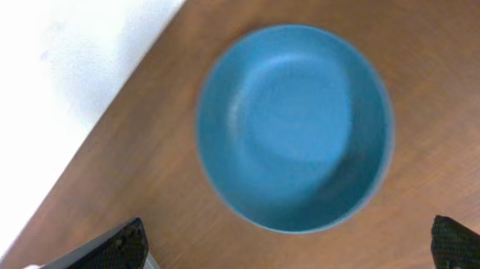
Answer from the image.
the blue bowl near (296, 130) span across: 20cm
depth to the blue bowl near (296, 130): 33cm
